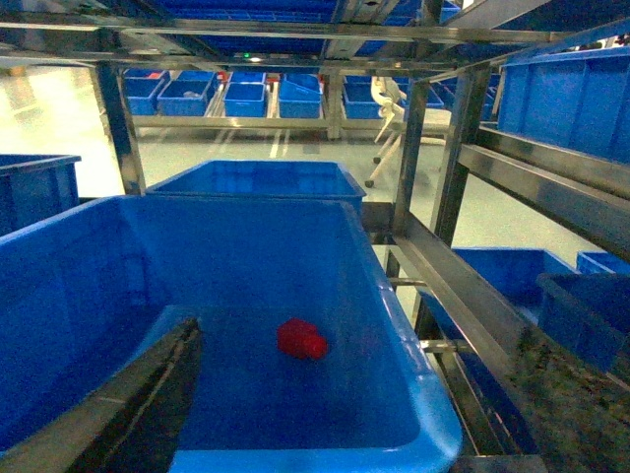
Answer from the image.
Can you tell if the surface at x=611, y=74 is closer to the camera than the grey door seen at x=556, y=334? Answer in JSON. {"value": null}
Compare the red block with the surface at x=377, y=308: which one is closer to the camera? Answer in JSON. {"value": "surface at x=377, y=308"}
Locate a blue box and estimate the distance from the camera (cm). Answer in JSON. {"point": [434, 415], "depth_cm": 16.3}
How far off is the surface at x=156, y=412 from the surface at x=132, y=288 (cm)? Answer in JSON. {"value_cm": 53.1}
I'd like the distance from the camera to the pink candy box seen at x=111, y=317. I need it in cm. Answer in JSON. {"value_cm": null}
